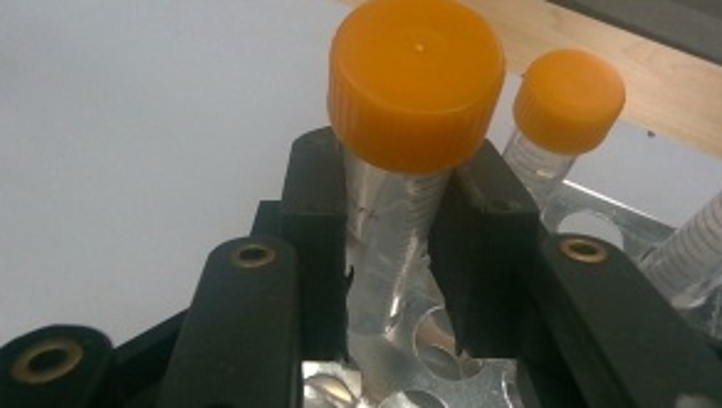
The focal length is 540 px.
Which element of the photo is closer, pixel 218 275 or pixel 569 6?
pixel 218 275

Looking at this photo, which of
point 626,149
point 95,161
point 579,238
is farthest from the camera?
point 626,149

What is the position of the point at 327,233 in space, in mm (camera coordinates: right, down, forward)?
(-5, 4, 78)

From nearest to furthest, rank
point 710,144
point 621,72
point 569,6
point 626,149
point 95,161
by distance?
point 95,161, point 626,149, point 710,144, point 621,72, point 569,6

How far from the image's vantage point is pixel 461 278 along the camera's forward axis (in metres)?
0.084

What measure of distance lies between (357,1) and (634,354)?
330mm

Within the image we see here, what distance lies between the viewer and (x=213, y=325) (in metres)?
0.061

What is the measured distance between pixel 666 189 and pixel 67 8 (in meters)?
0.333

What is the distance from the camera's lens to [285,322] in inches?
2.42

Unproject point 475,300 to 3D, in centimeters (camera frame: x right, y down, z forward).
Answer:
(1.7, 1.5, 8.3)

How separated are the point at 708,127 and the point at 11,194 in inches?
14.31

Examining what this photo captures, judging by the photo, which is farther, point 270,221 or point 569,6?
point 569,6

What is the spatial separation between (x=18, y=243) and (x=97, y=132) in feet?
0.207

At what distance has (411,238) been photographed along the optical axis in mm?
92

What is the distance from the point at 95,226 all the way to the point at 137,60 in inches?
3.98

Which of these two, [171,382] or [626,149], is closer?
[171,382]

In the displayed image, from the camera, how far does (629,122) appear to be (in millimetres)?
281

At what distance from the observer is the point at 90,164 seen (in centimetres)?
24.4

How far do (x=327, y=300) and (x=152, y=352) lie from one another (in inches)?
0.99

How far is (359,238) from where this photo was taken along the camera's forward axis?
9.2cm

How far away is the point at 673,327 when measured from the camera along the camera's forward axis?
0.062 metres

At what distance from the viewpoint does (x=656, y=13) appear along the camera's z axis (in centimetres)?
145.9

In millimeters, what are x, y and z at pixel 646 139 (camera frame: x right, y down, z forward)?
(145, -33, 275)
